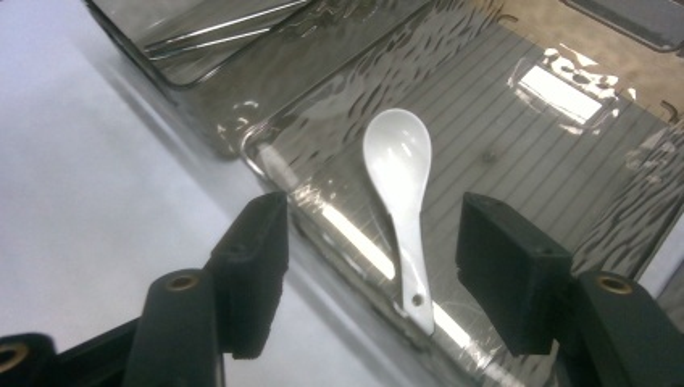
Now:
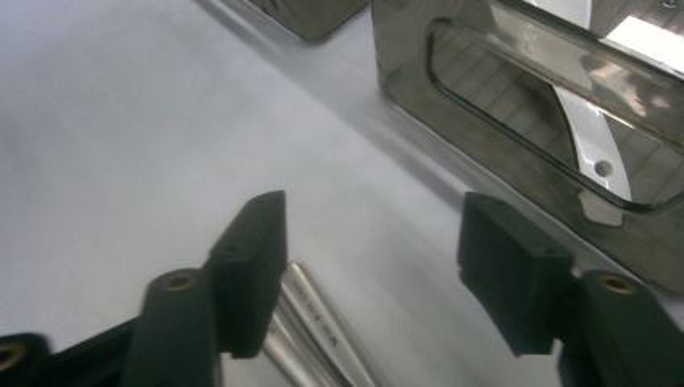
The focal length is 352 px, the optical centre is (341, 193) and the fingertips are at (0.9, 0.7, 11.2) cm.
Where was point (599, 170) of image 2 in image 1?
[415, 300]
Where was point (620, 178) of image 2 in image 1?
[427, 307]
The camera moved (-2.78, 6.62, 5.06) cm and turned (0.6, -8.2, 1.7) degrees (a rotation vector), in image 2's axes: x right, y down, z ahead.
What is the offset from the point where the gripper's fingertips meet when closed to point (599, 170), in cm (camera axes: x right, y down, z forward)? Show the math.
In image 1: (415, 300)
Lens distortion: small
Without the rotation = (415, 300) rotated by (-0.6, 8.2, -1.7) degrees = (473, 306)
Parallax in y = 306 - 170 = 136 px
Pixels from centre = 306 - 193 = 113 px
Depth = (focal length × move down - pixels from centre × move ahead) / parallax = (352 × 6.62 - 113 × 5.06) / 136 = (2330.24 - 571.78) / 136 = 1758.46 / 136 = 12.9 cm
Right of the camera ≈ 9.6 cm
Down from the camera ≈ -0.9 cm
Offset = (right, down, depth) - fingertips = (9.6, -0.9, 12.9) - (0.9, 0.7, 11.2) = (8.7, -1.6, 1.7) cm
If I closed now, would that point be between the fingertips? no
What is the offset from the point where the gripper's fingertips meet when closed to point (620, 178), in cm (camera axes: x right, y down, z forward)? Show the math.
In image 1: (427, 307)
Lens distortion: small
Without the rotation = (427, 307) rotated by (-0.6, 8.2, -1.7) degrees = (487, 313)
Parallax in y = 313 - 178 = 135 px
Pixels from centre = 313 - 193 = 120 px
Depth = (focal length × move down - pixels from centre × move ahead) / parallax = (352 × 6.62 - 120 × 5.06) / 135 = (2330.24 - 607.2) / 135 = 1723.04 / 135 = 12.8 cm
Right of the camera = (x - centre x) × depth / focal length = (620 - 341) × 12.8 / 352 = 10.1 cm
Down from the camera = (y - centre y) × depth / focal length = (178 - 193) × 12.8 / 352 = -0.5 cm
Offset = (right, down, depth) - fingertips = (10.1, -0.5, 12.8) - (0.9, 0.7, 11.2) = (9.2, -1.2, 1.6) cm
If I closed now, would that point be between the fingertips? no
